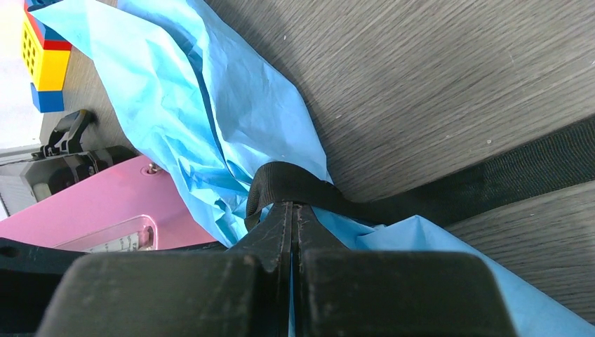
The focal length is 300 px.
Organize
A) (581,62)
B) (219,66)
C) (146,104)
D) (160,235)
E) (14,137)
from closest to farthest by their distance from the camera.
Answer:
(581,62) < (219,66) < (146,104) < (160,235) < (14,137)

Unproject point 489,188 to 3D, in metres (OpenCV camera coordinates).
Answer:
(0.095, 0.009, 0.150)

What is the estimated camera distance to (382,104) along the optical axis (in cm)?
17.3

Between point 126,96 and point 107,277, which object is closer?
point 107,277

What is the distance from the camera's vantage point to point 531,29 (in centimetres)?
12.5

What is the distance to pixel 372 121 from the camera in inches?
7.03

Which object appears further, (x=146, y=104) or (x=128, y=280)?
(x=146, y=104)

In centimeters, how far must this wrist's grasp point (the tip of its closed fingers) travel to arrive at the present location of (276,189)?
1.4

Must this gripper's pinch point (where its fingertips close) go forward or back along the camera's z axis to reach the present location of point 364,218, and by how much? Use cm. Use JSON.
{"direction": "forward", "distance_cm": 2.7}

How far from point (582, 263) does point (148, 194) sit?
0.949 feet

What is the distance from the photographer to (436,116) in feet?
0.514

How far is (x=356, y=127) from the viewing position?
18.6 cm

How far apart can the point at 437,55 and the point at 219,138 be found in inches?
4.79

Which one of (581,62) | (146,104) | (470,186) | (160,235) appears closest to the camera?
(581,62)

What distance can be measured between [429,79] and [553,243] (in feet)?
0.316

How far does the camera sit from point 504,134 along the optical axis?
141 millimetres

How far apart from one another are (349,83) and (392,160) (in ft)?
0.172

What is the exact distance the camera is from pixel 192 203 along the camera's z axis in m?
0.179

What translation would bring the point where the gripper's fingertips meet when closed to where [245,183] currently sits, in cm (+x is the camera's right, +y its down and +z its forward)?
(-2.7, -0.9, 1.9)

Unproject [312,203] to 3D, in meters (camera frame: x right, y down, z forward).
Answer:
(0.006, 0.016, 0.146)

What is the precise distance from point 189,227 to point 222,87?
14.3 cm

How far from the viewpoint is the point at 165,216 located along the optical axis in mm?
250

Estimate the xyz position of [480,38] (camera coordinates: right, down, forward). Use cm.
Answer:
(8.2, -5.9, 13.7)

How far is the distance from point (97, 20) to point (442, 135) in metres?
0.233

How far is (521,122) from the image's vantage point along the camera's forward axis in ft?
0.443

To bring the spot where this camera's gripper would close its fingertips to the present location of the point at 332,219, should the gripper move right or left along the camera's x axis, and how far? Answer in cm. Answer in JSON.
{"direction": "right", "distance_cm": 2.0}

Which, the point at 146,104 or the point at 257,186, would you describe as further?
the point at 146,104
